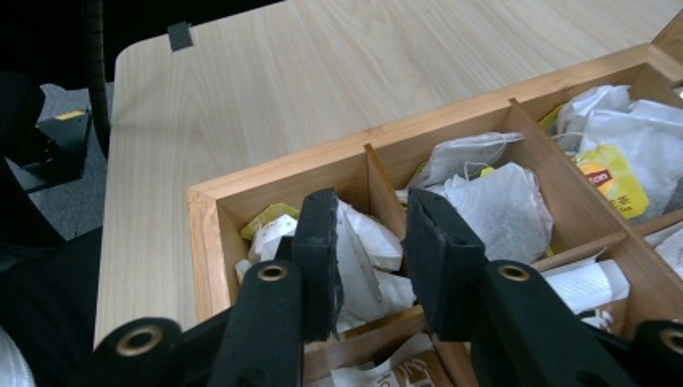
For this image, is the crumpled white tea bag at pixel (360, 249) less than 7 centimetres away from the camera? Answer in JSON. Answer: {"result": false}
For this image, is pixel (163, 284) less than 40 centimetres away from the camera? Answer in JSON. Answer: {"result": true}
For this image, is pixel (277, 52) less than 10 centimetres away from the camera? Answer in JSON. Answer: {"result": false}
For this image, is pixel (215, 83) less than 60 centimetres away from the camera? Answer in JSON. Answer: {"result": true}
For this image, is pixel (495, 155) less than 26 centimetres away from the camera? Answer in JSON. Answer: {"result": true}
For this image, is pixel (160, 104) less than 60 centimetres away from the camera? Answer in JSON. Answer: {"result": true}
